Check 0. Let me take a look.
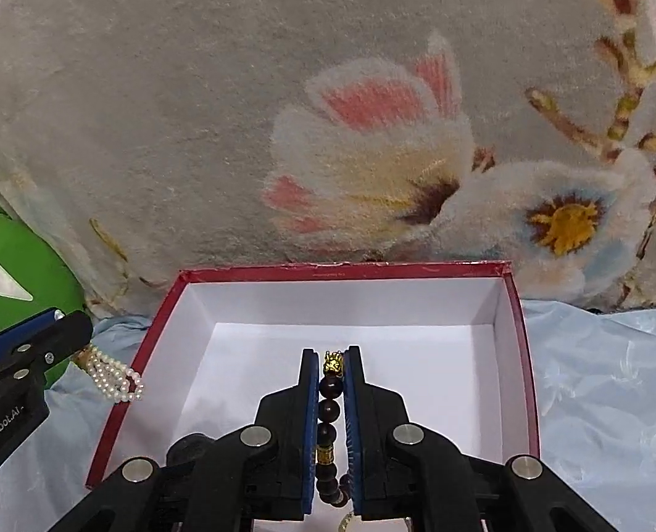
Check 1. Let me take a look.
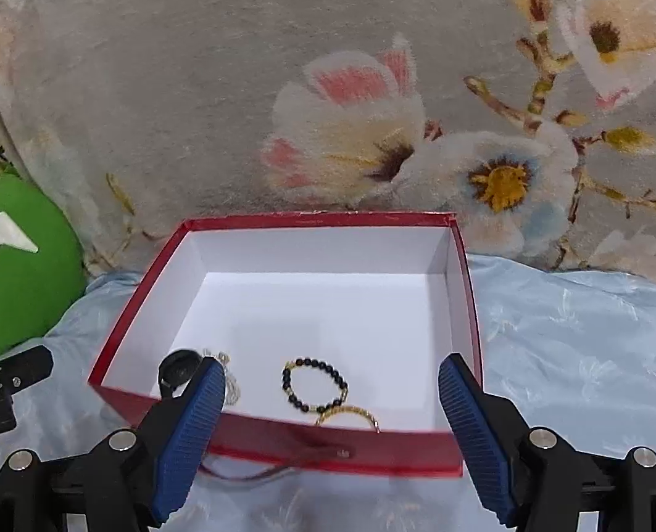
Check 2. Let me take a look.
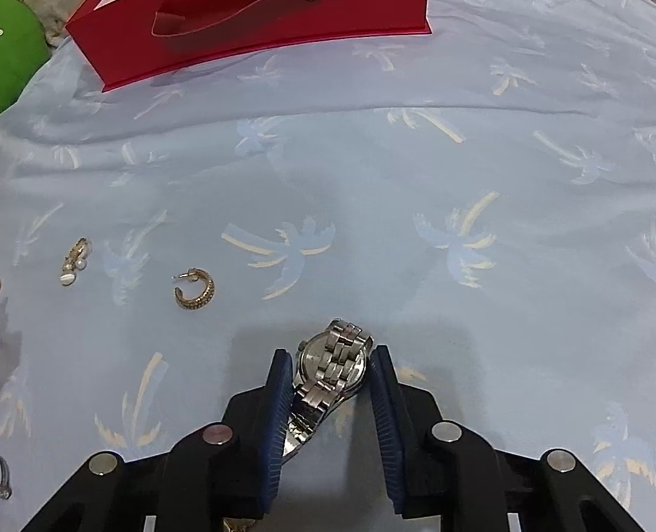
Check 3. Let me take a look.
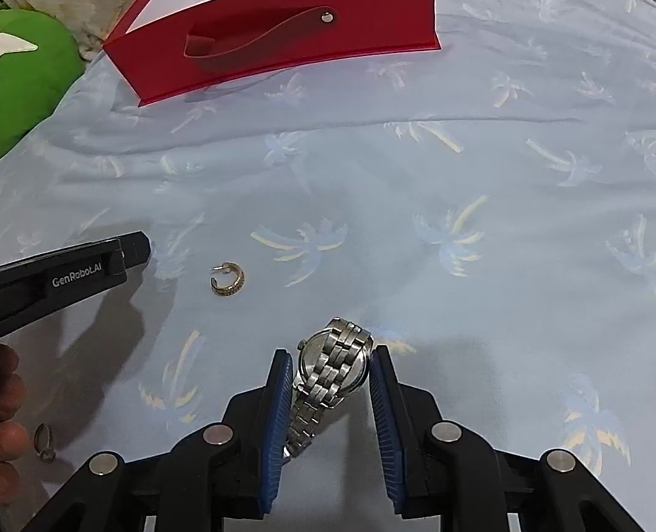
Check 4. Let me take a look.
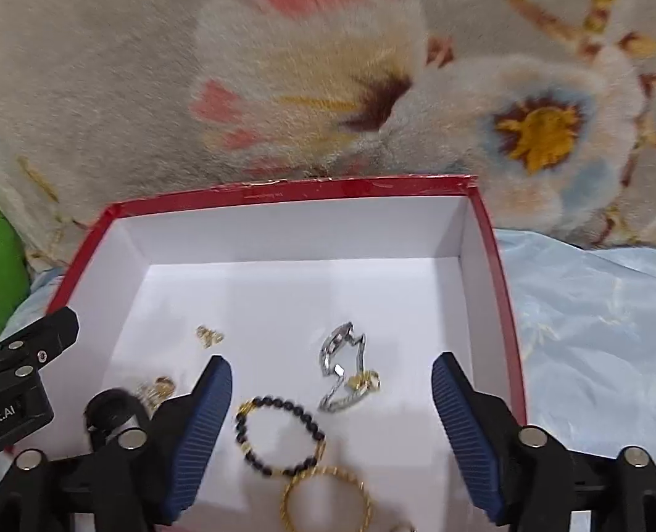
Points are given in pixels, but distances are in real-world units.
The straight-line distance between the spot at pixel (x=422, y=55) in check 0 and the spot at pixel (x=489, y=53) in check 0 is 43 mm.
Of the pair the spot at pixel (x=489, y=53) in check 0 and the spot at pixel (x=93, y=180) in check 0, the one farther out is the spot at pixel (x=93, y=180) in check 0.
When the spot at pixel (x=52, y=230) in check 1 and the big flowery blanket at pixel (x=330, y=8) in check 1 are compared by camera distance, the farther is the spot at pixel (x=52, y=230) in check 1.
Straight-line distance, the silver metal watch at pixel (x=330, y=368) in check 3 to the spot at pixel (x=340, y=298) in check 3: 55 mm.
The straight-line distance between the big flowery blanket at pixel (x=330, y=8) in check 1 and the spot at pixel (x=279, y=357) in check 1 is 345 mm.
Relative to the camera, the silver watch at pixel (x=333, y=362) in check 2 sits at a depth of 124 mm.
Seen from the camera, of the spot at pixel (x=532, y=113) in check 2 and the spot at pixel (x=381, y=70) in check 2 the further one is the spot at pixel (x=381, y=70) in check 2.
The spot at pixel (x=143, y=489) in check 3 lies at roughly 63 mm from the camera.
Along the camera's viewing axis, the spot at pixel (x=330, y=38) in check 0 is 211 mm out.
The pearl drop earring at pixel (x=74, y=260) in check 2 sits 178 mm from the camera.
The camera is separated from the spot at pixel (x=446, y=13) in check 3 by 342 mm.
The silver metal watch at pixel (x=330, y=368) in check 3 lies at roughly 123 mm from the camera.
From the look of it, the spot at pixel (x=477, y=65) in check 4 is 208 mm from the camera.
